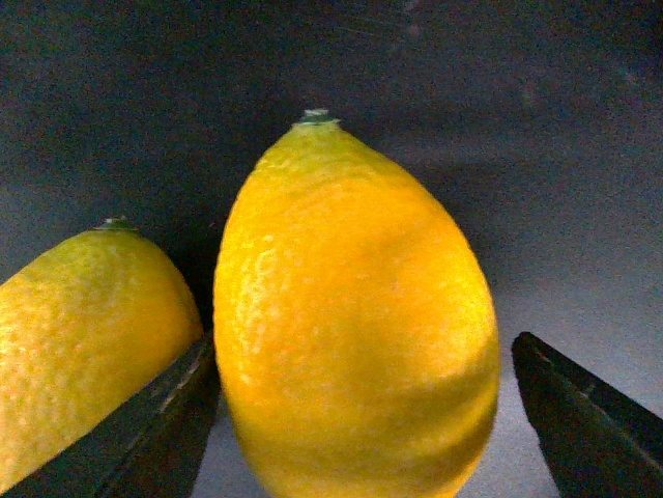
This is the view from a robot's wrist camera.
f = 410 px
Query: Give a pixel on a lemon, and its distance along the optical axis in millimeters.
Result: [356, 310], 69mm
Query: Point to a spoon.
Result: I don't see the spoon anywhere in the frame.
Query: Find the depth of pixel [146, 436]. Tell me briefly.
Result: 66mm from the camera.
